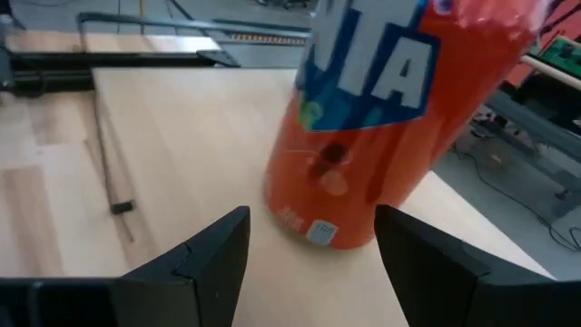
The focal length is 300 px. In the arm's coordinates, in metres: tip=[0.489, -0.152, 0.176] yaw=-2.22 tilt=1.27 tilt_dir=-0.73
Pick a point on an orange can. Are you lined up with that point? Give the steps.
Orange can: at (381, 118)
Going straight down, the gripper lands at: (291, 268)
Offset right in the image ≈ 0.009 m
Offset up in the image ≈ 0.008 m
Image right, in the arm's axes = (cos(yaw), sin(yaw)) = (cos(-2.22), sin(-2.22)) = (-0.605, -0.797)
Image up, in the arm's axes = (-sin(yaw), cos(yaw)) = (0.797, -0.605)
Move = offset right · image right + offset up · image up = 0.009 · (-0.605, -0.797) + 0.008 · (0.797, -0.605) = (0.001, -0.012) m
New position = tip + move = (0.489, -0.152) + (0.001, -0.012) = (0.490, -0.164) m
Length of the move = √(0.001² + (-0.012)²) = 0.012 m
Lined up (within 0.02 m)? 0.012 < 0.02, so yes
